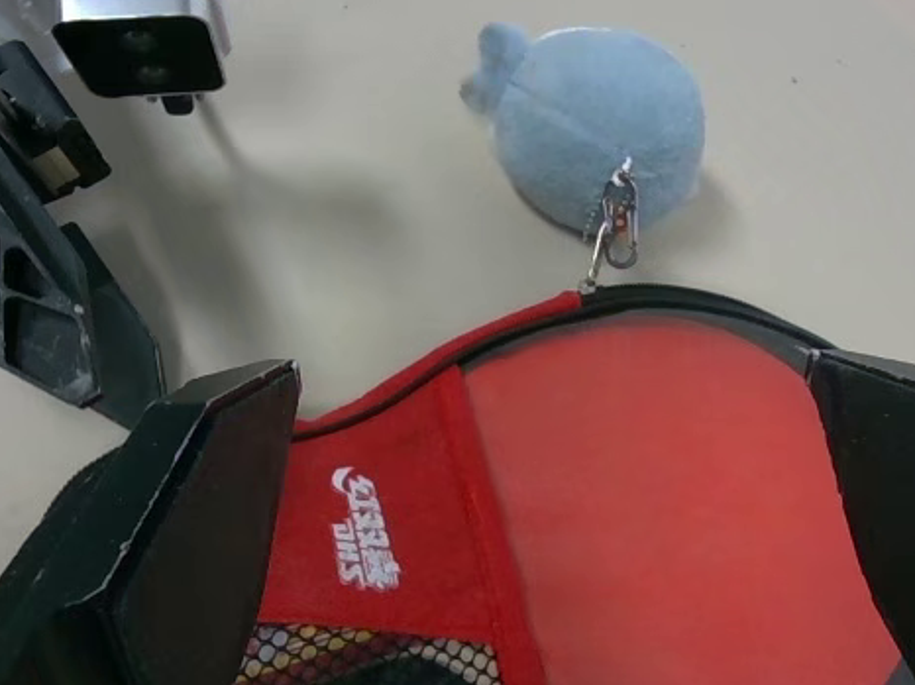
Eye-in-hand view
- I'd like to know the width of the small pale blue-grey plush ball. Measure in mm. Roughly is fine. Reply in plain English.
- The small pale blue-grey plush ball is approximately 70 millimeters in width.
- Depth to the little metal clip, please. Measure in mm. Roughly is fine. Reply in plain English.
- Seen from the camera, the little metal clip lies at a depth of 259 millimeters.
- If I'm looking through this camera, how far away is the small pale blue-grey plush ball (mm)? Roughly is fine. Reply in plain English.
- Measured from the camera, the small pale blue-grey plush ball is 243 millimeters away.
